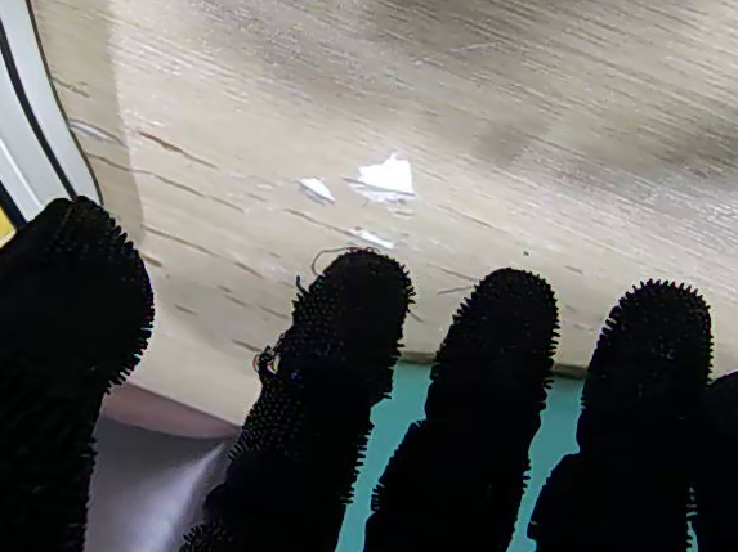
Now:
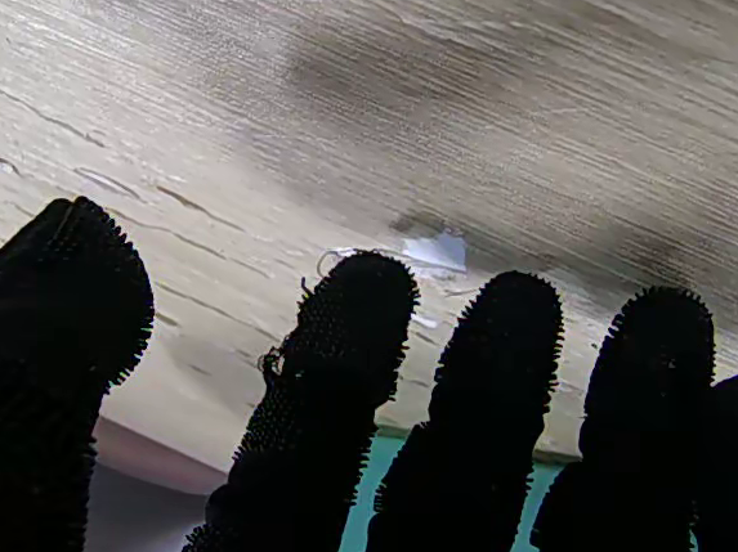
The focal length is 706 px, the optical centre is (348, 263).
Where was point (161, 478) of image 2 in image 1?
[152, 422]
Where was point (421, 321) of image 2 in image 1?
[381, 242]
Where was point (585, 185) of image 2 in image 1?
[501, 109]
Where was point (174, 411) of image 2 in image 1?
[162, 353]
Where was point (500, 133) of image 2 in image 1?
[429, 67]
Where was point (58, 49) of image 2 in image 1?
[47, 9]
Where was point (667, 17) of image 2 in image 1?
out of view
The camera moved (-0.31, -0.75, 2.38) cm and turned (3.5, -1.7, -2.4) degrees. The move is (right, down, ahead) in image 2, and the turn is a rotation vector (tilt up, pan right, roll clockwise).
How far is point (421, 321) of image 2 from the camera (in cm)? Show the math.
In image 1: (381, 242)
Lens distortion: small
Corrected for the turn = (381, 242) rotated by (-3.5, 1.7, 2.4) degrees = (402, 287)
Shift in y = 287 - 321 = -34 px
Pixels from centre = 287 - 263 = 24 px
Depth = (focal length * move down - pixels from centre * move ahead) / shift = (706 * (-0.75) - 24 * 2.38) / (-34) = (-529.5 - 57.12) / (-34) = -586.62 / (-34) = 17.3 cm
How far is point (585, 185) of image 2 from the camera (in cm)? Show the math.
In image 1: (501, 109)
Lens distortion: small
Corrected for the turn = (501, 109) rotated by (-3.5, 1.7, 2.4) degrees = (527, 160)
Shift in x = 527 - 585 = -58 px
Pixels from centre = 527 - 348 = 179 px
Depth = (focal length * move right - pixels from centre * move ahead) / shift = (706 * (-0.31) - 179 * 2.38) / (-58) = (-218.86 - 426.02) / (-58) = -644.88 / (-58) = 11.1 cm
